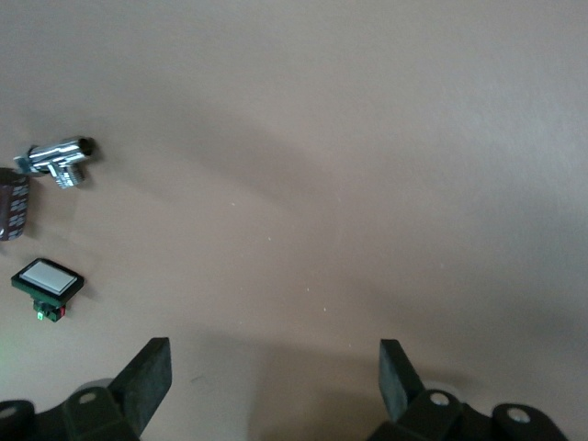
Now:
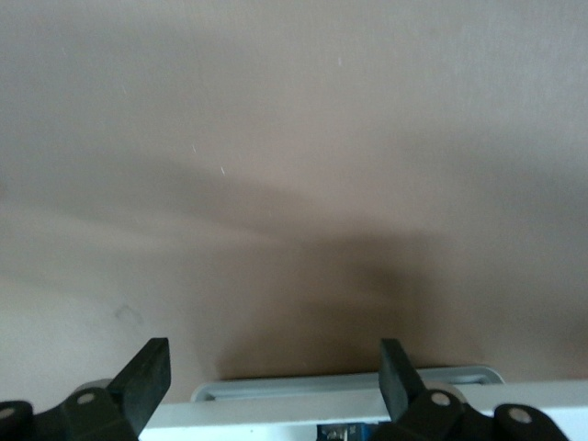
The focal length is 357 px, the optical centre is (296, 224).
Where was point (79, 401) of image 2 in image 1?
on the gripper
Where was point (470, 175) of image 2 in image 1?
[512, 358]
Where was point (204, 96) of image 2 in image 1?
[330, 261]
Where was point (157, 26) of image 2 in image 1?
[313, 210]
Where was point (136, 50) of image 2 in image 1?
[290, 220]
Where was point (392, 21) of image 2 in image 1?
[488, 253]
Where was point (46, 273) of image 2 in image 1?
[147, 340]
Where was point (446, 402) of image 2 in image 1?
on the gripper
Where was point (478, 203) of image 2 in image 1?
[511, 378]
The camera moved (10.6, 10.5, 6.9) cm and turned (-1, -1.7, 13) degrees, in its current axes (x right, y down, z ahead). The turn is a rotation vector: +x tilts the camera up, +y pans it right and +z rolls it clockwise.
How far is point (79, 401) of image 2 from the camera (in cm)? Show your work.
Same point in image 1: it moves with the camera, so can't triangulate
Depth by eye ≈ 10.1 cm
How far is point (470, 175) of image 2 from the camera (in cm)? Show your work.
Same point in image 1: (512, 358)
Lens distortion: small
Corrected for the turn = (512, 358) rotated by (1, 1.7, -13) degrees = (550, 300)
Shift in y = 300 - 175 = 125 px
Pixels from centre = 300 - 224 = 76 px
Depth = (focal length × move down - pixels from centre × move ahead) / shift = (357 × 10.5 - 76 × 6.9) / 125 = (3748.5 - 524.4) / 125 = 3224.1 / 125 = 25.8 cm
